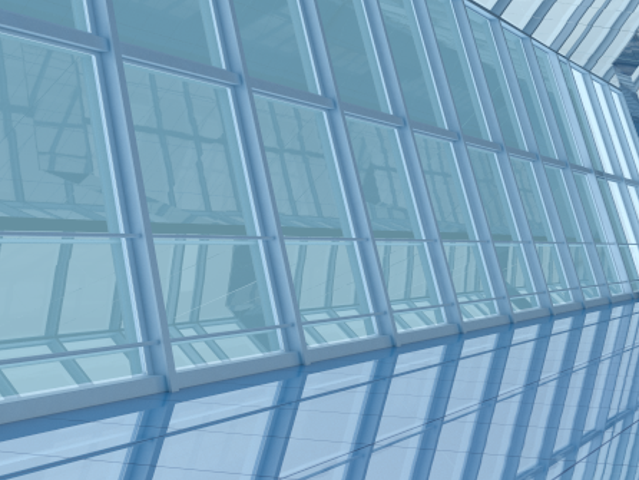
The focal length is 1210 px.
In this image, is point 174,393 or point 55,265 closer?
point 174,393

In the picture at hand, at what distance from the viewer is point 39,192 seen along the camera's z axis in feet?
143

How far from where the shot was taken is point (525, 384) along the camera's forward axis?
905 centimetres

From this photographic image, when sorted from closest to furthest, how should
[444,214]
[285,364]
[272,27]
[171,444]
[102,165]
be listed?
[171,444], [285,364], [444,214], [272,27], [102,165]

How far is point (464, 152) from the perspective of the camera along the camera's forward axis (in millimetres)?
15965

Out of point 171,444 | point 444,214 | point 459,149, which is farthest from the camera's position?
point 444,214

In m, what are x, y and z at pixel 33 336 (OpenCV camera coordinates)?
(-9.35, 2.84, 43.41)

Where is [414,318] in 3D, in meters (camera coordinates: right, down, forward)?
(2.29, 1.74, 30.99)

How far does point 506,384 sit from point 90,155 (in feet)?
113

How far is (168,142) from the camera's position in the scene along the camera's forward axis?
3929 centimetres

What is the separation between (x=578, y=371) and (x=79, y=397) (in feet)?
13.4

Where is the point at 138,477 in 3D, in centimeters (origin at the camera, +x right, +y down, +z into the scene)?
(-73, 90, 552)

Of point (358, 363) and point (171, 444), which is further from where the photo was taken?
point (358, 363)

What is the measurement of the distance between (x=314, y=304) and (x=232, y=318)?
3616 millimetres

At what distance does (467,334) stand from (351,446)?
746 cm

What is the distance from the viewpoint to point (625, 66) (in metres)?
23.5

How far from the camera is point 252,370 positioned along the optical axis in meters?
9.53

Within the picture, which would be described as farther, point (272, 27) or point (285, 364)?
point (272, 27)

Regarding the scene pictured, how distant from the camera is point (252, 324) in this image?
3549 cm

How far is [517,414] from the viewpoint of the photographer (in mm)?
7525

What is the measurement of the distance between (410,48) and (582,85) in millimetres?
10997

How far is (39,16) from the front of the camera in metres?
44.9

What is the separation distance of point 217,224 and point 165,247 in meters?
2.57
